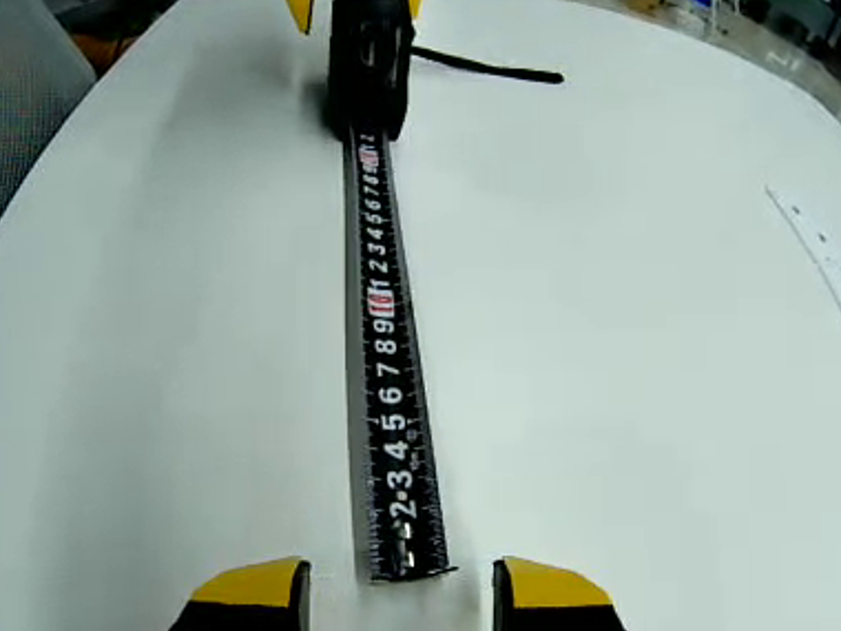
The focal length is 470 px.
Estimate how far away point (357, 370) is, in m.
0.172
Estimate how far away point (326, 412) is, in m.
0.168
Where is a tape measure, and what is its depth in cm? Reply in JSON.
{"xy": [392, 459], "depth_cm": 14.9}
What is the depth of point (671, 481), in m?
0.162
